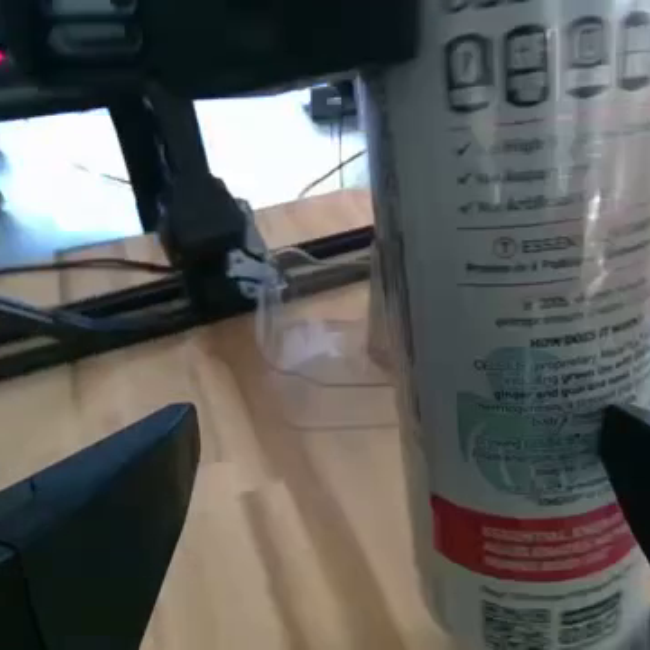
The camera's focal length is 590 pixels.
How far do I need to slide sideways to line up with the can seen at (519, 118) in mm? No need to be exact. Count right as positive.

15

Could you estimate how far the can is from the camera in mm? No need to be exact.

90

